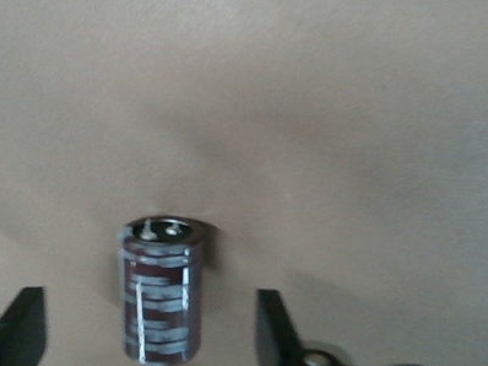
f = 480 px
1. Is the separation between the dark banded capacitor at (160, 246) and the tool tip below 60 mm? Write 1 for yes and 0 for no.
1
